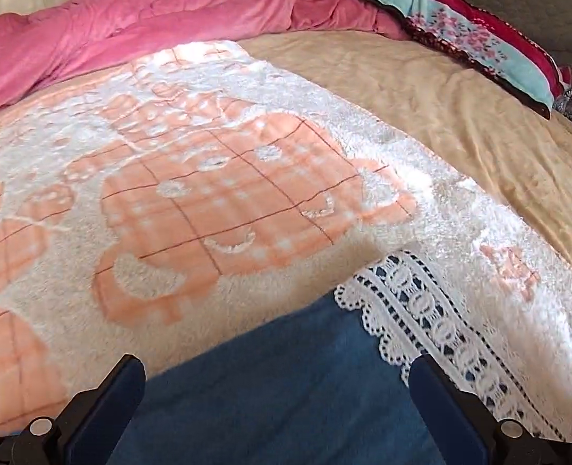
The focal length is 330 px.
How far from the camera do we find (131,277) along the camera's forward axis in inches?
7.55

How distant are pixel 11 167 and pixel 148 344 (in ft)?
1.004

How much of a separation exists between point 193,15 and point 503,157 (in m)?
0.614

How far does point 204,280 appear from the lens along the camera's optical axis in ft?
0.636

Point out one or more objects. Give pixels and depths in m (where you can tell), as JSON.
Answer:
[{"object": "pink duvet", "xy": [104, 37], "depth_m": 0.496}, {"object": "white lace hem", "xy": [424, 324]}, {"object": "floral pillow", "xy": [478, 37], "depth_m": 0.607}]

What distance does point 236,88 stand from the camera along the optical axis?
15.22 inches

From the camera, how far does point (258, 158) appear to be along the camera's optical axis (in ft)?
0.927

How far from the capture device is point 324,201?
24.7 cm

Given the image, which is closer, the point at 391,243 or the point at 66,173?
the point at 391,243

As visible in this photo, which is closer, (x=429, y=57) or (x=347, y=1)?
(x=429, y=57)

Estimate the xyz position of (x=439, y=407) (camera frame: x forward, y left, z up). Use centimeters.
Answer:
(7.8, -4.6, -5.0)

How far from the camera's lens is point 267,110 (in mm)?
317

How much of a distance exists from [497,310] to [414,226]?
0.293ft

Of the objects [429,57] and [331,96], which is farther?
[429,57]

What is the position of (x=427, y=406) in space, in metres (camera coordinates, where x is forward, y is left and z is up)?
(0.086, -0.046, -0.054)

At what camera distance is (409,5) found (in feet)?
2.321

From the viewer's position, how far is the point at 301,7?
68.7 centimetres

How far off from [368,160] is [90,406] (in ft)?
0.894
